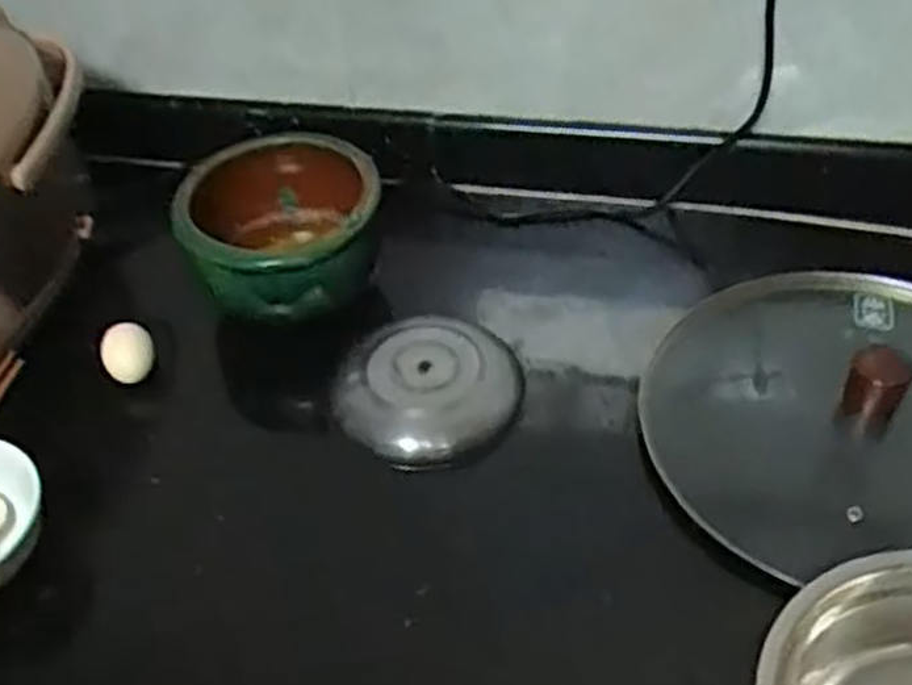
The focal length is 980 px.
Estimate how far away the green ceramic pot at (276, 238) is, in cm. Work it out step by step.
Edge pixels: (170, 227), (375, 227)
Real size ≈ 16.9 cm
Apparent size = 375 - 170 = 205 px
Distance = focal length * real size / apparent size = 980 * 16.9 / 205 = 80.8 cm
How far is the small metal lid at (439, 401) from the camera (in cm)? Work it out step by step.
Edge pixels: (330, 391), (525, 391)
Real size ≈ 14.9 cm
Apparent size = 525 - 330 = 195 px
Distance = focal length * real size / apparent size = 980 * 14.9 / 195 = 74.9 cm
